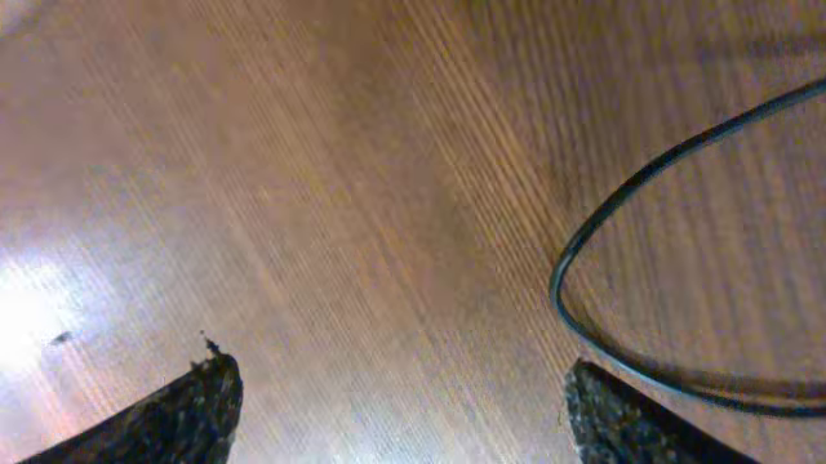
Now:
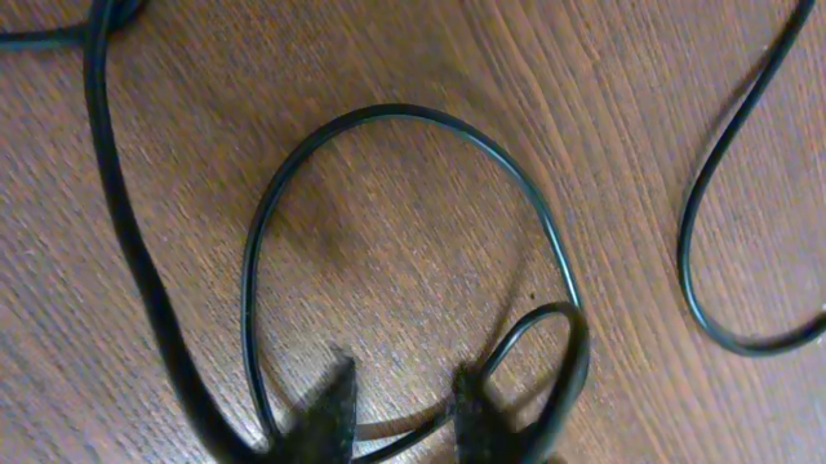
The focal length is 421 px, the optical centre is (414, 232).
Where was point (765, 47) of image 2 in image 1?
out of view
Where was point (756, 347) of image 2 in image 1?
out of view
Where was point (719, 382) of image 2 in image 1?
out of view
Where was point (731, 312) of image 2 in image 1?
out of view
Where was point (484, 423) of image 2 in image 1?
on the gripper
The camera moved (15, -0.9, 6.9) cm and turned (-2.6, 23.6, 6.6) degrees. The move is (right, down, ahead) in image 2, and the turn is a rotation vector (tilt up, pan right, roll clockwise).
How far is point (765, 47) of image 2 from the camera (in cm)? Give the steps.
Same point in image 1: out of view, so can't triangulate
Depth by eye ≈ 13.6 cm
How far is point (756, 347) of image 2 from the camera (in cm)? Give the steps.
Same point in image 1: out of view, so can't triangulate
Depth by eye ≈ 16.2 cm
